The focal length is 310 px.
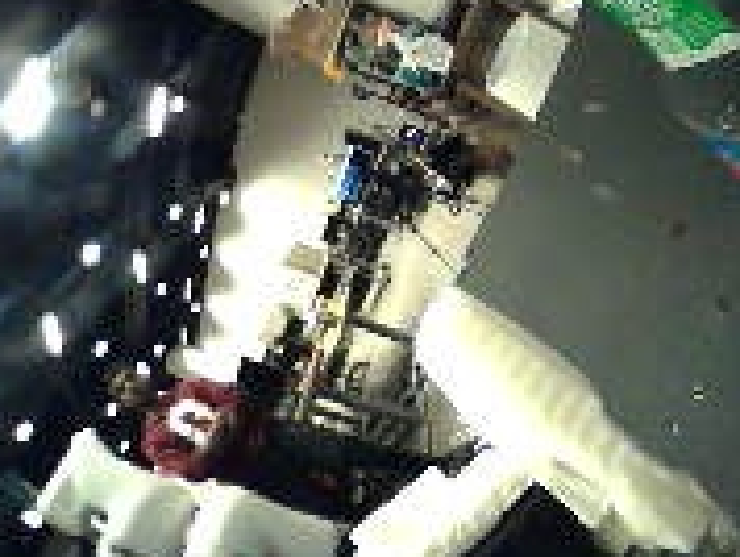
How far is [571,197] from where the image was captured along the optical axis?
320 mm

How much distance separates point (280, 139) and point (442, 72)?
5004 mm

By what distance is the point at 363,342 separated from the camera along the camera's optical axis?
4.401 m

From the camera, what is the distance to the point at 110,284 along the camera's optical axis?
3.726 meters

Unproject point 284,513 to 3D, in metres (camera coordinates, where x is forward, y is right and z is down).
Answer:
(0.341, -0.102, 0.300)

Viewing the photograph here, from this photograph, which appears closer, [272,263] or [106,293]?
[106,293]

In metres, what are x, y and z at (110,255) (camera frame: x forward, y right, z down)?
(3.542, -3.584, -0.222)

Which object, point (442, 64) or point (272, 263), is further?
point (272, 263)

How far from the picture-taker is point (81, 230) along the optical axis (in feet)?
9.486

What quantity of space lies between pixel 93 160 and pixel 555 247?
14.242 feet

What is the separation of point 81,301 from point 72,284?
1.041 feet

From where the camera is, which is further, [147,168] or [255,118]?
[255,118]

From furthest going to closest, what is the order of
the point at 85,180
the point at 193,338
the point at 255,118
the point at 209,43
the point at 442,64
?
the point at 193,338
the point at 255,118
the point at 209,43
the point at 85,180
the point at 442,64

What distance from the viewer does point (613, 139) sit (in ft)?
0.866

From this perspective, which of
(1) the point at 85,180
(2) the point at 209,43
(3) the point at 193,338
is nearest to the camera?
(1) the point at 85,180

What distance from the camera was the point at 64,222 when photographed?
2.597 meters

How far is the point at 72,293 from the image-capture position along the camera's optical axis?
3.037 m

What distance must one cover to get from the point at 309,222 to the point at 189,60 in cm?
340.9

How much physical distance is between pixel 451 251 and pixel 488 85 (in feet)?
6.189

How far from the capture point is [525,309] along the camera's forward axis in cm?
34.6

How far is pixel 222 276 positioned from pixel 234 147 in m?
2.655

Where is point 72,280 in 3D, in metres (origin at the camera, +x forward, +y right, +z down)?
(2.984, -3.715, 0.144)

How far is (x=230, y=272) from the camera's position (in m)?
6.161
